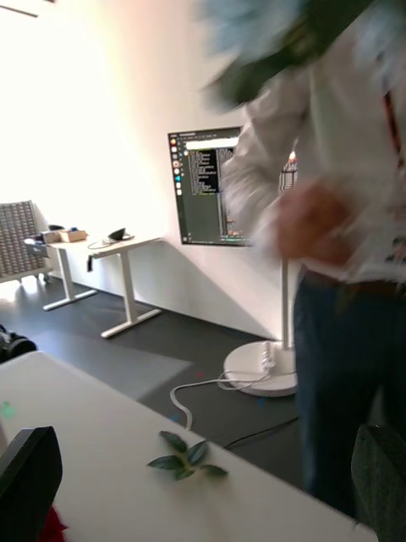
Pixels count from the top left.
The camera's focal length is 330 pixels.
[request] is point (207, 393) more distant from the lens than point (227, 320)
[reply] No
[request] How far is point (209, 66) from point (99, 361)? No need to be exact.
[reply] Approximately 2.1 m
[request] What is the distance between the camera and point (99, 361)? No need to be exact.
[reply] Approximately 2.4 m
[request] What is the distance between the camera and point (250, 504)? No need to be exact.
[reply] Approximately 0.5 m
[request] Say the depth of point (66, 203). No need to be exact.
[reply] Approximately 3.7 m
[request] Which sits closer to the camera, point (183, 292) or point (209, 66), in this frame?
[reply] Point (209, 66)
